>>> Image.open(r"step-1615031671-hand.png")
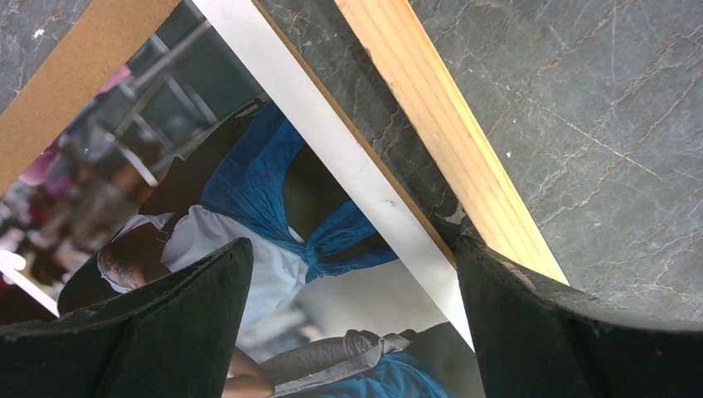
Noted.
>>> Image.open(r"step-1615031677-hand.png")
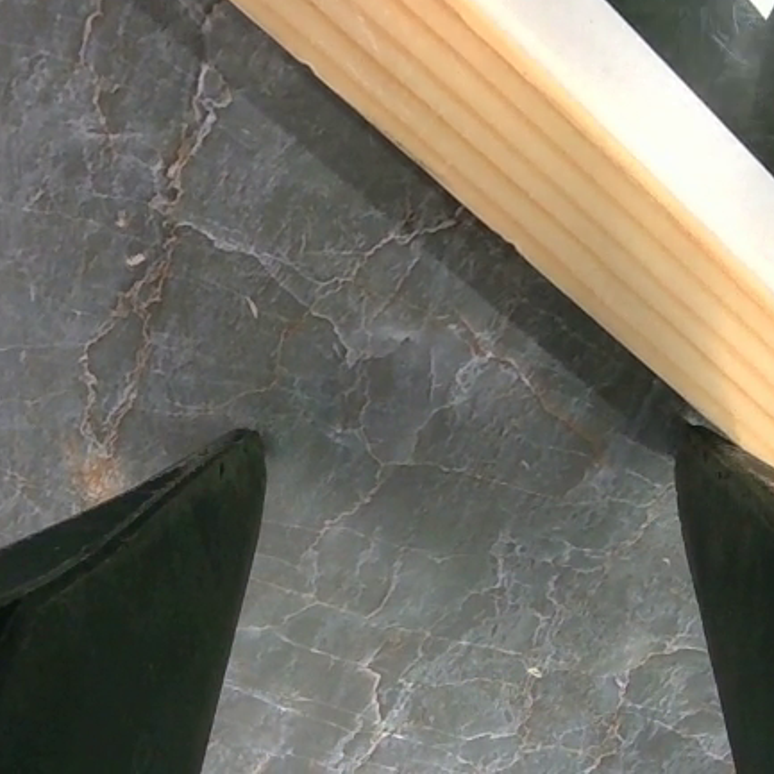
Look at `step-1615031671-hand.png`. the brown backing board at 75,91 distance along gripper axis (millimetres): 36
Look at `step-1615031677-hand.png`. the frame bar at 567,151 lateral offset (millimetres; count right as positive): +15
